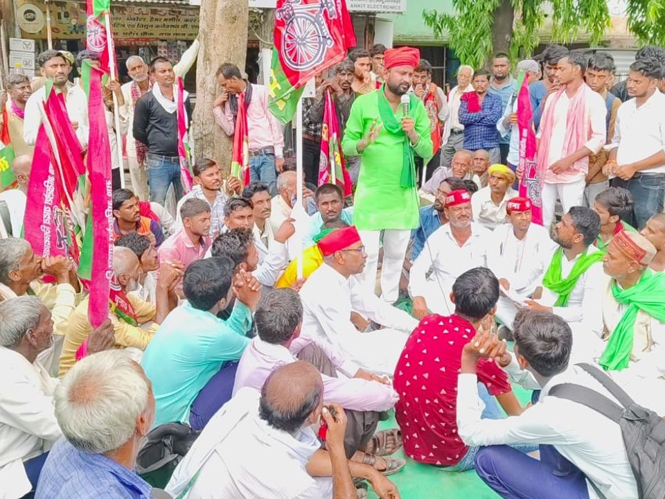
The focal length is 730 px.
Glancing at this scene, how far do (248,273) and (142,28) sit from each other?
7698 mm

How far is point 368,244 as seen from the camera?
5.77m

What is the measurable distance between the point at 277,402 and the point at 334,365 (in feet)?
4.12

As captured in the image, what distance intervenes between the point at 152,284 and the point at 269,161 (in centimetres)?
261

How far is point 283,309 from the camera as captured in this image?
3.46 metres

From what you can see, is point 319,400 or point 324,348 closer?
point 319,400

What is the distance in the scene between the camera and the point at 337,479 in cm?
299

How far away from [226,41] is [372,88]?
82.1 inches

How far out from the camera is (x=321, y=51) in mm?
4822

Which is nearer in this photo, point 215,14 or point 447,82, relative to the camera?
point 215,14

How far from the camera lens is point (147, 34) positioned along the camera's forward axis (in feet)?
35.8

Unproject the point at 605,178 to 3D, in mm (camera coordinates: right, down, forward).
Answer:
(2419, -628, 6390)

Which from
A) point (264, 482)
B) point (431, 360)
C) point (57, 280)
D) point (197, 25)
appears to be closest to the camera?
point (264, 482)

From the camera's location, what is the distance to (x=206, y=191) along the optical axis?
20.0 feet

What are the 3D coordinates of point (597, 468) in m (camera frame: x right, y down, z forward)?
(1.11, 0.92, 3.02)

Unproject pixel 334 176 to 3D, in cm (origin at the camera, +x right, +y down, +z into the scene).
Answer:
(2, -66, 652)

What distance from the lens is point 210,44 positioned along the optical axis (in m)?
6.82

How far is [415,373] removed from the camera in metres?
3.80

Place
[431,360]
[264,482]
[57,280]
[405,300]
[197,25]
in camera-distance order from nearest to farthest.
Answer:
[264,482] → [431,360] → [57,280] → [405,300] → [197,25]

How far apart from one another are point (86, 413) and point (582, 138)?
5.01 m

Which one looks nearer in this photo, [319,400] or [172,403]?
[319,400]

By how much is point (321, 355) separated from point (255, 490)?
1.27 m

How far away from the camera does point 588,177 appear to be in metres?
6.41
